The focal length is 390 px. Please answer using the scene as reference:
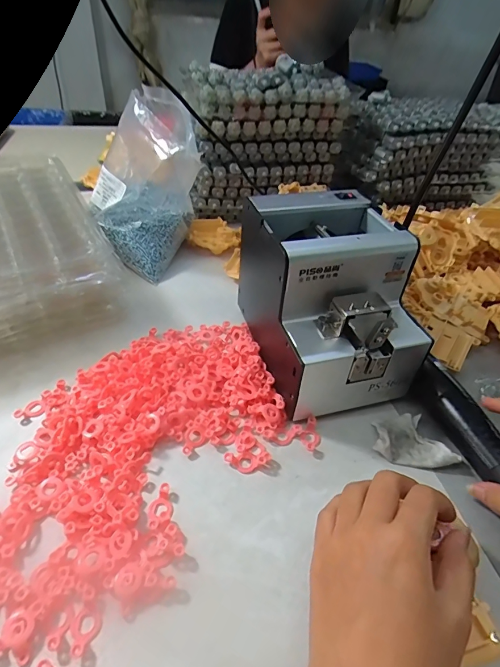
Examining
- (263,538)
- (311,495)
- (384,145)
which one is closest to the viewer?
(263,538)

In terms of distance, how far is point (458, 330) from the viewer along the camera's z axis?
44.5 cm

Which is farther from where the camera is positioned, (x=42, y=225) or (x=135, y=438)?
(x=42, y=225)

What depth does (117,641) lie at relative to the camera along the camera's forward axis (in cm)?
23.4

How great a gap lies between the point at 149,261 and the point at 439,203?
0.536m

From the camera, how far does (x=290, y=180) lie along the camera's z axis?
63.2 centimetres

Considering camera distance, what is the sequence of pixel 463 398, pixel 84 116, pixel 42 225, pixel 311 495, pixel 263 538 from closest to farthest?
pixel 263 538, pixel 311 495, pixel 463 398, pixel 42 225, pixel 84 116

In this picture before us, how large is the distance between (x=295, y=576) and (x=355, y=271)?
0.235 meters

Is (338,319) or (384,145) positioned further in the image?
(384,145)

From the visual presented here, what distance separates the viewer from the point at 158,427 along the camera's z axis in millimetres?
331

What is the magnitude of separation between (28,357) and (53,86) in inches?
95.11

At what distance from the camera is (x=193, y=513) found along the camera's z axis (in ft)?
0.946

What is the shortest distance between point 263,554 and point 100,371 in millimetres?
220

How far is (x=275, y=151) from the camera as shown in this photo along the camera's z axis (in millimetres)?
608

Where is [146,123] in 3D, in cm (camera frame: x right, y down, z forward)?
(-12.2, -24.8, 45.8)

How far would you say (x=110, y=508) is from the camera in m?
0.278

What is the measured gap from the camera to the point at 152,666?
22.5cm

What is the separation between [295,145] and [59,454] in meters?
0.539

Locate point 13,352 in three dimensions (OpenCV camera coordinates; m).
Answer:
(-0.249, 0.020, 0.408)

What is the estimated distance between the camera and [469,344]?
1.415 ft

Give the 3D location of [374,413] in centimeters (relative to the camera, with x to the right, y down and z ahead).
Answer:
(11.9, 7.7, 37.1)

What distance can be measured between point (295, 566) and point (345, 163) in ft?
2.040

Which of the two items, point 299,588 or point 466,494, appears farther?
point 466,494
